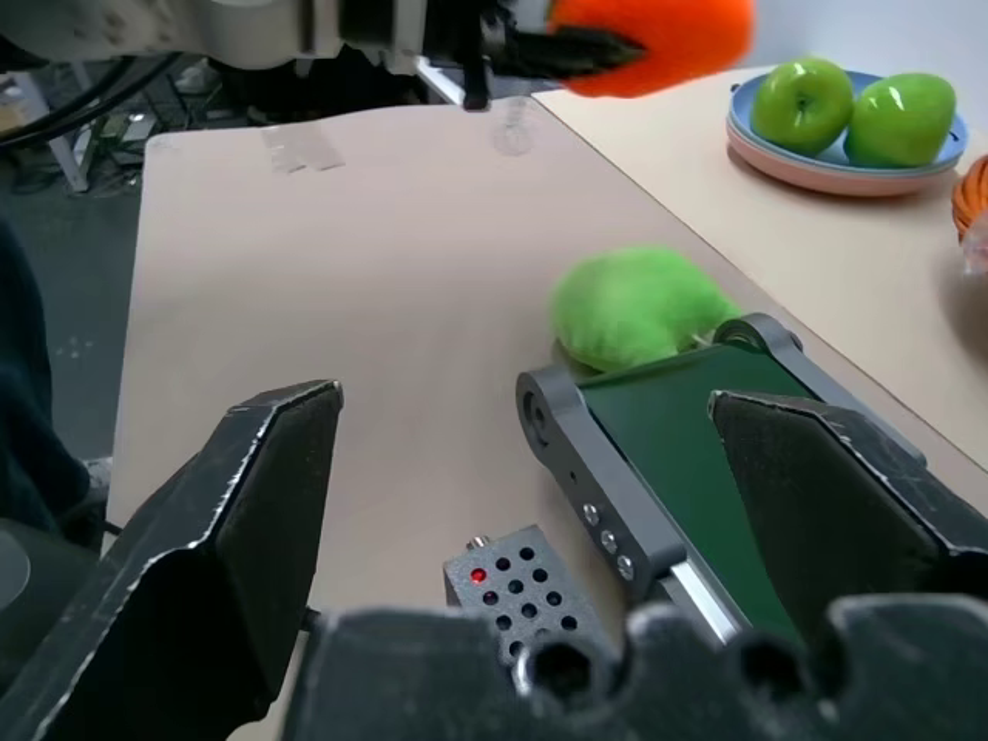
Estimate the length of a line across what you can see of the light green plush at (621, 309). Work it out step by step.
True span ≈ 9.0 cm
Endpoints: (555, 327), (714, 284)
Apparent span = √((714 − 555)² + (327 − 284)²) = 165 px
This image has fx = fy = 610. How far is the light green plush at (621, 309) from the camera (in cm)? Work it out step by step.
Depth = focal length × true span ÷ apparent span = 610 × 9.0 ÷ 165 = 33.3 cm
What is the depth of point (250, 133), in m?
0.58
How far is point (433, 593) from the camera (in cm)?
23.7
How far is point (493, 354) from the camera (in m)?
0.34
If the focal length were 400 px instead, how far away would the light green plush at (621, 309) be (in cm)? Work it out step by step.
Depth = focal length × true span ÷ apparent span = 400 × 9.0 ÷ 165 = 21.8 cm
